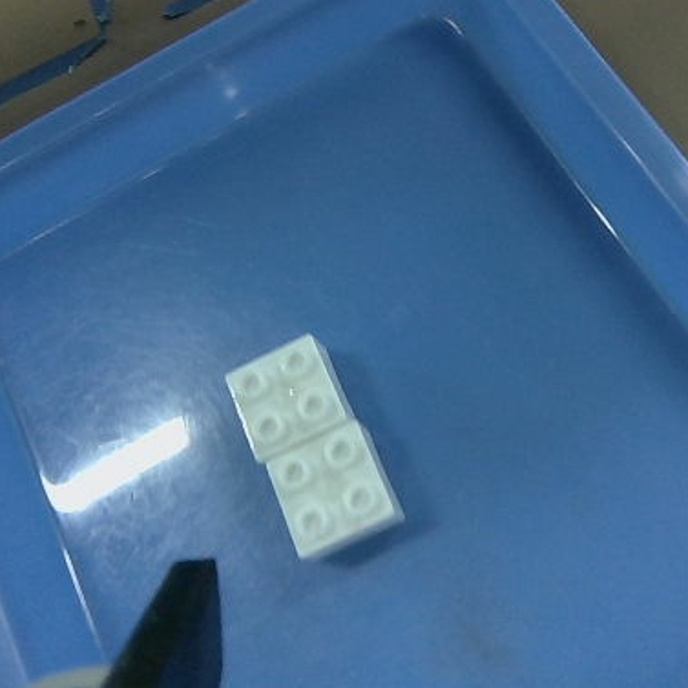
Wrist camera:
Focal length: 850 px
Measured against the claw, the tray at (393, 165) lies left.
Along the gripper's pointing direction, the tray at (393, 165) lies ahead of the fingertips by 17.1 cm.
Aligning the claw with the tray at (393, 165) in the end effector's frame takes 1.9 cm to the left and 7.9 cm up.
